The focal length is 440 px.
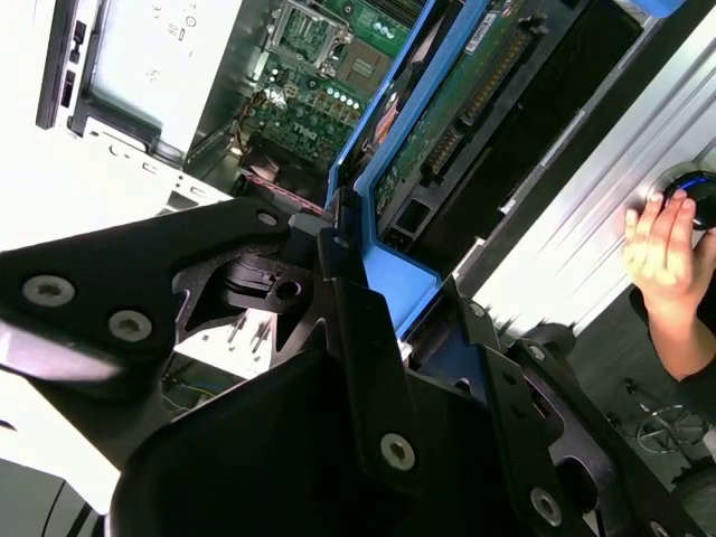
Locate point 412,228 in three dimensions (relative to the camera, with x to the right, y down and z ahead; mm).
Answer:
(17, -12, 139)

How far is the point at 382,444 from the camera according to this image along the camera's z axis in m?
0.066

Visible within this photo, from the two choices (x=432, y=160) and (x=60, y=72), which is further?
(x=60, y=72)

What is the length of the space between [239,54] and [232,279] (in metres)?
0.307

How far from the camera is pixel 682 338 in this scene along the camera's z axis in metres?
0.530

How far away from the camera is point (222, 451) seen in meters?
0.061

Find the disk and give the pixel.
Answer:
[459, 95]

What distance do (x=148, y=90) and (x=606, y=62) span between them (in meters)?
0.302

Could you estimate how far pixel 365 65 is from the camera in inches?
16.87

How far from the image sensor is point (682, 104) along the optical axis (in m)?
0.456

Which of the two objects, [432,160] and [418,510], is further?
[432,160]

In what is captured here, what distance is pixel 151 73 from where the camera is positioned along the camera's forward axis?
30.7 centimetres

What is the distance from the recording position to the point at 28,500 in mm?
1254

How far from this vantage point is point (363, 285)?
0.104 m

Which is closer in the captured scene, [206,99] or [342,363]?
[342,363]

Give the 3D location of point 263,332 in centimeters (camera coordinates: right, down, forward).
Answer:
(-12.7, 9.1, 60.4)

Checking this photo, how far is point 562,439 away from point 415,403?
0.044m
